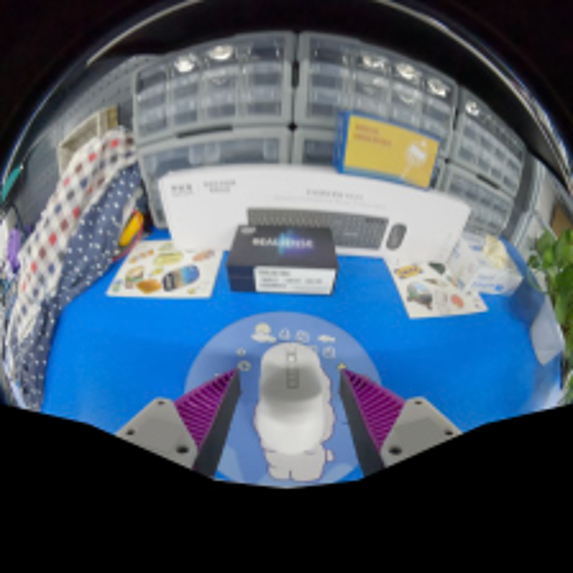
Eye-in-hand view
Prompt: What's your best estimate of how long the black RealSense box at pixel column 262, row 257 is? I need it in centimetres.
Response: 14.0

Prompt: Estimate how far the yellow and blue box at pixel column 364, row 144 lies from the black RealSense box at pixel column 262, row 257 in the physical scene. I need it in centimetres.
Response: 20.4

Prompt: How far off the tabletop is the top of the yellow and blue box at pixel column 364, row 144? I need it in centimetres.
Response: 22.8

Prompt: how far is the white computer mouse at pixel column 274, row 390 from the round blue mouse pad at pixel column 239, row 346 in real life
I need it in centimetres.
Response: 8.8

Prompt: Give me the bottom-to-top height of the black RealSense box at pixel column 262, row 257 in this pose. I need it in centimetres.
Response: 5.5

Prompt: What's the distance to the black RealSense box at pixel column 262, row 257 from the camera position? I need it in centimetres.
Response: 28.7

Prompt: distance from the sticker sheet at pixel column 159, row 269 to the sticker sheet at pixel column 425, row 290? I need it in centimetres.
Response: 45.2

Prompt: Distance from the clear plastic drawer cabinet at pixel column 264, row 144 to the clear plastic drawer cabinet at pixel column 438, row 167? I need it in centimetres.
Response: 31.1

